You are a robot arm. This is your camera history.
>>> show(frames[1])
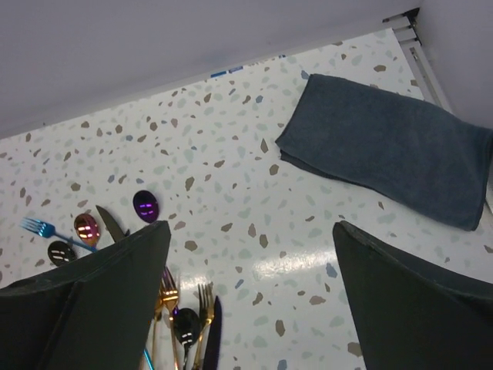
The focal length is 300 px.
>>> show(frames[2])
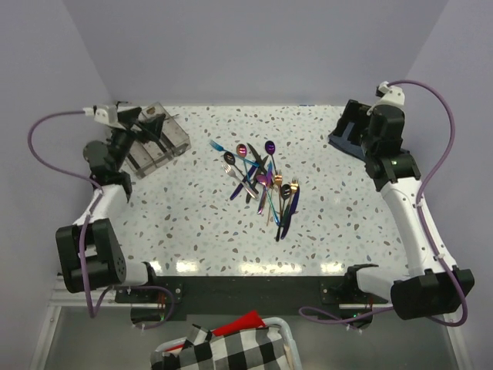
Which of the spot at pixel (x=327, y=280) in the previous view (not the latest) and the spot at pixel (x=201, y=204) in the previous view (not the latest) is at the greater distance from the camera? The spot at pixel (x=201, y=204) in the previous view (not the latest).
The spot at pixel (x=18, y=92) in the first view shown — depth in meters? 0.552m.
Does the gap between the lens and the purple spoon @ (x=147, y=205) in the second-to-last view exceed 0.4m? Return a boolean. True
